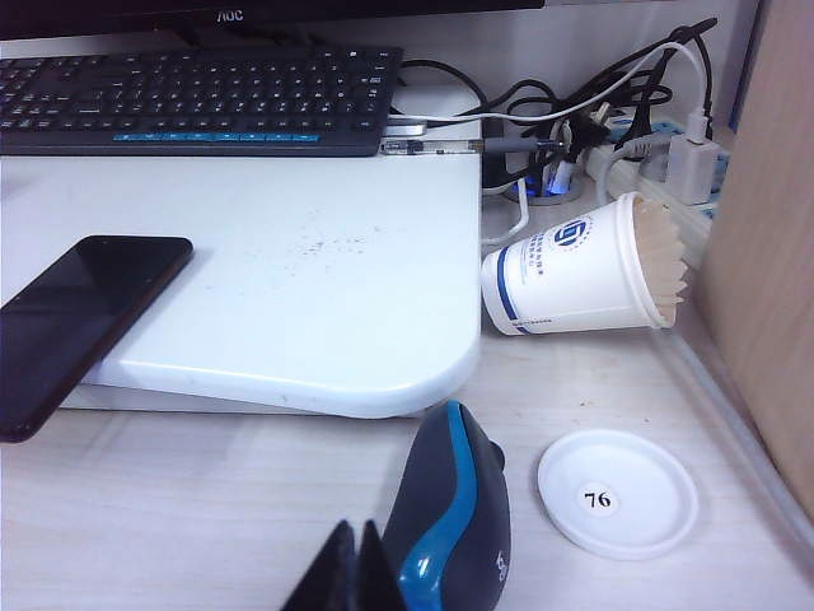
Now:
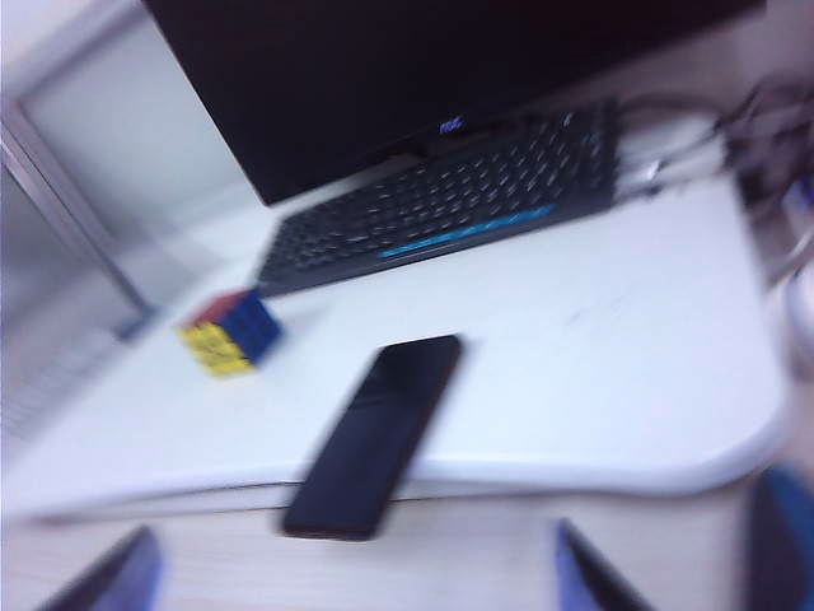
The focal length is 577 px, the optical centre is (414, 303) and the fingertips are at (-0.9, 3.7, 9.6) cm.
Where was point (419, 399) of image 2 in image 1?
[123, 298]
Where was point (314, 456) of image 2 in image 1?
out of view
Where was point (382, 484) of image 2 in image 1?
[52, 384]
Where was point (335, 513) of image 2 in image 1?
out of view
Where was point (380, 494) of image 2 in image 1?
[48, 394]
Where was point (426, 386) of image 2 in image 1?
[136, 286]
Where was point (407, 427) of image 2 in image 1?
[101, 327]
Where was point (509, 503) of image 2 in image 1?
[197, 421]
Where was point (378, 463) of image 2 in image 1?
[53, 360]
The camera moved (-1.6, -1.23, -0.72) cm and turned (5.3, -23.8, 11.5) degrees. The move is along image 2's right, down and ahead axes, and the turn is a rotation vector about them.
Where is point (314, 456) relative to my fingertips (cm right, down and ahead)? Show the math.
Match in image 1: out of view, so can't triangulate
Depth ≈ 34.8 cm
Right of the camera = (x - centre x) * depth / focal length = (314 - 414) * 34.8 / 577 = -6.0 cm
Down from the camera = (y - centre y) * depth / focal length = (456 - 303) * 34.8 / 577 = 9.2 cm
Offset = (right, down, depth) - fingertips = (-6.0, 9.2, 34.8) - (-0.9, 3.7, 9.6) = (-5.1, 5.5, 25.2) cm
Would closing now pinch that exact spot? no
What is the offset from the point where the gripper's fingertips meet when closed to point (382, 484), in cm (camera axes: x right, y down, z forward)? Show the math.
Match in image 1: (52, 384)
Lens distortion: small
Corrected for the turn = (52, 384) rotated by (-5.3, 23.8, -11.5) degrees = (349, 464)
Disparity in x = 349 - 382 = -33 px
Pixels from centre = 349 - 414 = -65 px
Depth = (focal length * move right - pixels from centre * move ahead) / disparity = (577 * (-1.6) - (-65) * (-0.72)) / (-33) = (-923.2 - 46.8) / (-33) = -970 / (-33) = 29.4 cm
Right of the camera = (x - centre x) * depth / focal length = (382 - 414) * 29.4 / 577 = -1.6 cm
Down from the camera = (y - centre y) * depth / focal length = (484 - 303) * 29.4 / 577 = 9.2 cm
Offset = (right, down, depth) - fingertips = (-1.6, 9.2, 29.4) - (-0.9, 3.7, 9.6) = (-0.7, 5.5, 19.8) cm
Would closing now pinch that exact spot? no
